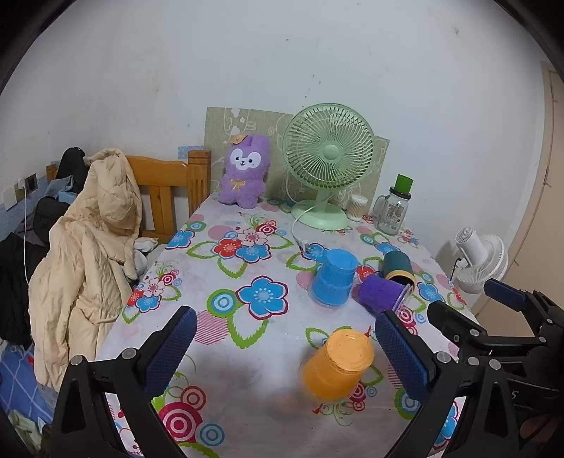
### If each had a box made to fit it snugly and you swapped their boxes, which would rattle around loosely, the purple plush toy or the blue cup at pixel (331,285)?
the blue cup

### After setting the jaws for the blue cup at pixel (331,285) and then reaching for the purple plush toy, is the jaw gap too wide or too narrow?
too narrow

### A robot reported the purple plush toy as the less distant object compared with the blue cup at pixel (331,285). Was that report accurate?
no

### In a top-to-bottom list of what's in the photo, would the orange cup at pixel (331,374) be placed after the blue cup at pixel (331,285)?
yes

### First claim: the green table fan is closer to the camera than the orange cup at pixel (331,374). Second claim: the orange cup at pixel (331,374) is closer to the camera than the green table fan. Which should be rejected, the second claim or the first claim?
the first claim

